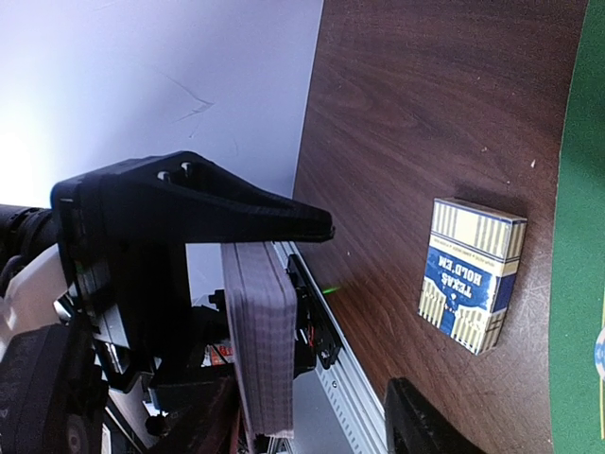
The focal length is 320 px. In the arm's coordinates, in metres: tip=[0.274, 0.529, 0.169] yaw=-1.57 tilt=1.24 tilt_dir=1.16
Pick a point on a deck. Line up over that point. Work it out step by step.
Deck: pixel (261, 340)
Spot straight below the gripper: (312, 396)
Gap right in the image ~ 0.008 m (measured parallel to the ground, though from here the point appears left of the landing spot)
Gap up in the image ~ 0.026 m
Image right, in the arm's axes = (cos(yaw), sin(yaw)) = (cos(-1.57), sin(-1.57)) = (0.001, -1.000)
Image up, in the arm's axes = (-sin(yaw), cos(yaw)) = (1.000, 0.001)
Move = gap right * image right + gap up * image up = 0.008 * (0.001, -1.000) + 0.026 * (1.000, 0.001) = (0.026, -0.008) m
Goal = tip + move = (0.274, 0.529) + (0.026, -0.008) = (0.300, 0.521) m
Distance to move = sqrt(0.026**2 + (-0.008)**2) = 0.027 m
Lined up before moving (within 0.02 m)? 0.027 >= 0.02, so no
